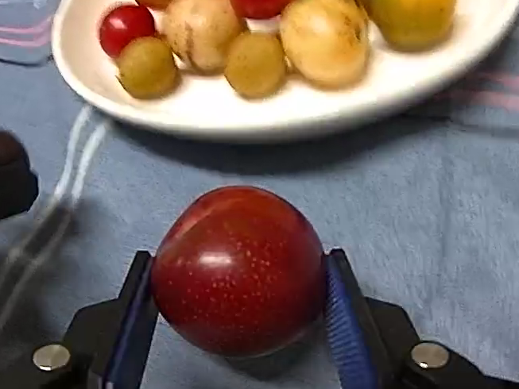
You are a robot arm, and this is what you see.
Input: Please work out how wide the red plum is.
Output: About 0.039 metres.
